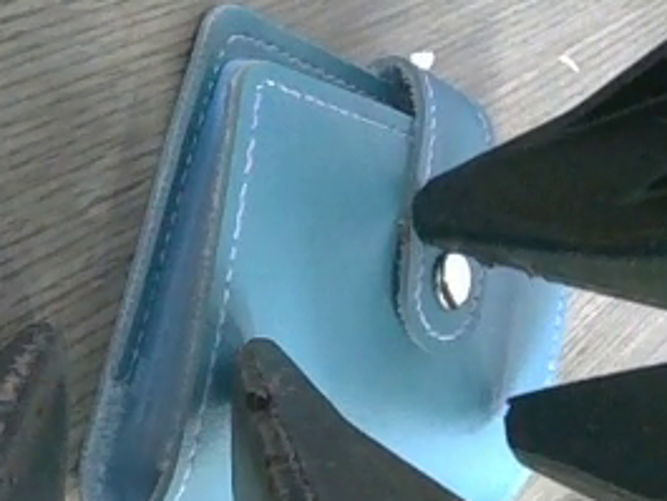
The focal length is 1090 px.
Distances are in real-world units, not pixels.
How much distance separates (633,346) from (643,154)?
18.8cm

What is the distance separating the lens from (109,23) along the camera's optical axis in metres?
0.145

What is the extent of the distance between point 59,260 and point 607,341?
8.12 inches

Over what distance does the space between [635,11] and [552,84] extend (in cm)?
4.5

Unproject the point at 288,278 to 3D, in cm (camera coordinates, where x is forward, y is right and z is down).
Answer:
(15.8, -0.7, 0.4)

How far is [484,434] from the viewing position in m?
0.205

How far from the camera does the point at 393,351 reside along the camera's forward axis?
180 millimetres

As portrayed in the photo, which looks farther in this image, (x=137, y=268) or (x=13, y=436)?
(x=137, y=268)

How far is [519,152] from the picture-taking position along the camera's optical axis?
6.67 inches

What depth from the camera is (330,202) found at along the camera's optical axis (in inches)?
6.44

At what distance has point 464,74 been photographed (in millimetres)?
225

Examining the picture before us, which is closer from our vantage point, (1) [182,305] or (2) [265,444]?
(2) [265,444]

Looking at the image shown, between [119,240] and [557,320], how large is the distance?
9.9 centimetres

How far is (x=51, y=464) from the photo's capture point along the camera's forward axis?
0.123m

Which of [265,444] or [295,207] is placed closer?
[265,444]

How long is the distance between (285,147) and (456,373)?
60mm

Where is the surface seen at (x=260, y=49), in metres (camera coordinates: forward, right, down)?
(0.166, -0.011, -0.031)

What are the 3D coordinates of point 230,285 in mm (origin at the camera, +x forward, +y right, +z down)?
(150, -15, 5)

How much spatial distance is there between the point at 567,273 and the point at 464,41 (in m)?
0.082

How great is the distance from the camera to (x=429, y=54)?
0.212 m

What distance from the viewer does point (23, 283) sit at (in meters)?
0.142
